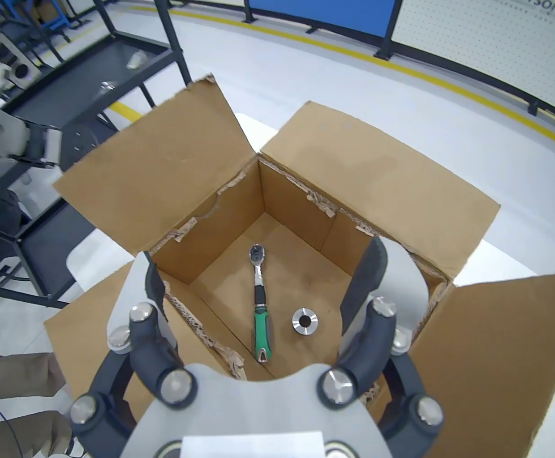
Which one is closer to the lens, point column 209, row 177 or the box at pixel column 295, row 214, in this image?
point column 209, row 177

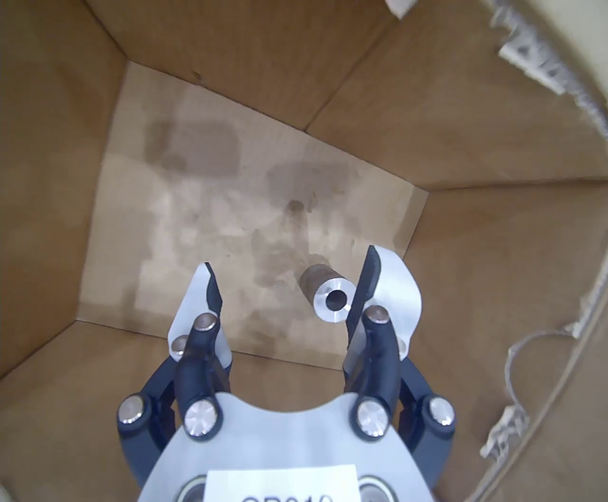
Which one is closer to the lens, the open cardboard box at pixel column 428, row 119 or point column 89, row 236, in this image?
the open cardboard box at pixel column 428, row 119

